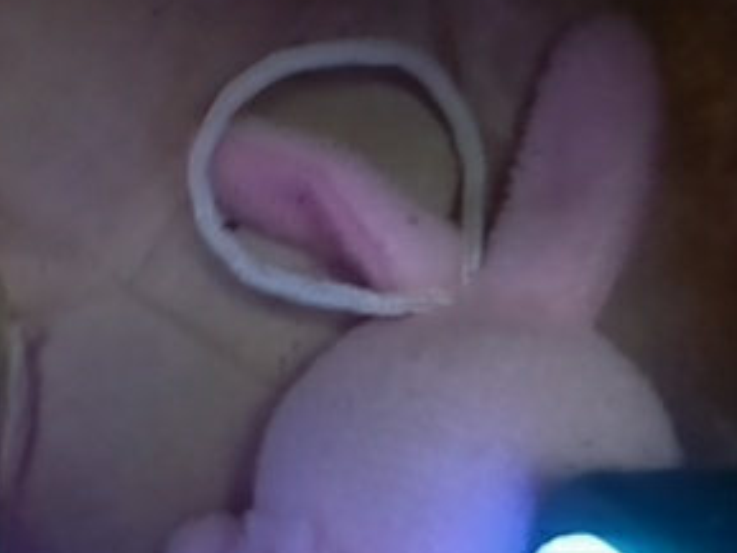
how far is the point at 284,31 from the point at 470,16 in real life
Report lengths in centimeters.
=> 2.2 cm
distance camera the point at 11,100
Report lengths in centimeters.
=> 9.0 cm
Guess how far the point at 322,87 is from the lens. Report lengths in centimeters.
=> 9.6 cm
Estimate the camera's range to the point at 34,42. Report lengths in centimeters.
=> 9.1 cm
How much is the distance from the point at 34,42 to the point at 34,115? Report lengths in centimeters.
=> 0.9 cm
What distance separates the point at 34,115 from the camera? Report lengths in centimeters.
=> 9.0 cm
Distance from the point at 11,100 to the point at 322,87? Report lengths in centimeters.
=> 3.6 cm
Compute the depth of the point at 200,44 in camera coordinates. Report lengths in centimeters.
=> 9.6 cm
